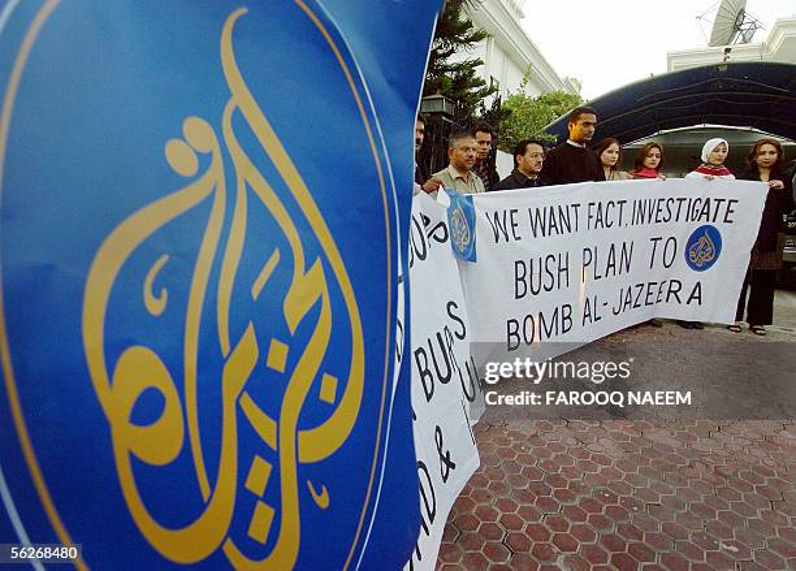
Camera distance of the white protest banner at column 605, row 260?
4.5 metres

Camera distance of the man wearing glasses at column 524, row 167?
4.7 metres

Camera distance of pixel column 236, row 37?
1.4 metres

Camera distance of pixel column 324, row 310?
1.5 metres

Camera distance of pixel column 146, row 298?
1.3 metres

Camera distance of pixel column 95, row 4?
1.3 metres

distance from the white protest banner at column 605, row 260 to pixel column 95, row 4?
3.9 metres

